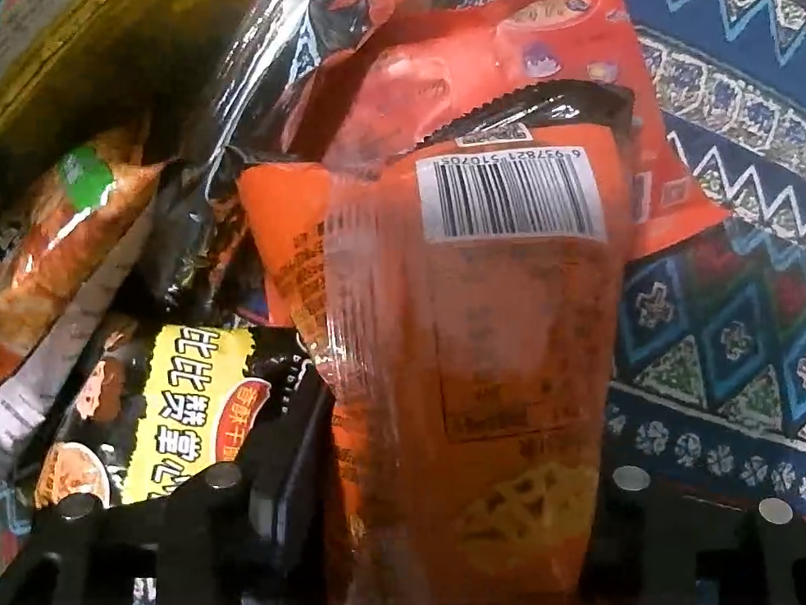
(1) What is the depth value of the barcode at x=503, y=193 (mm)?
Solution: 85
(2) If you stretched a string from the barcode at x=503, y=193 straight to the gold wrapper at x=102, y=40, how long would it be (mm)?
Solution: 111
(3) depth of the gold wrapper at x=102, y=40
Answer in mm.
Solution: 105
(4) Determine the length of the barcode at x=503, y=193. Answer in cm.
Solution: 3.2
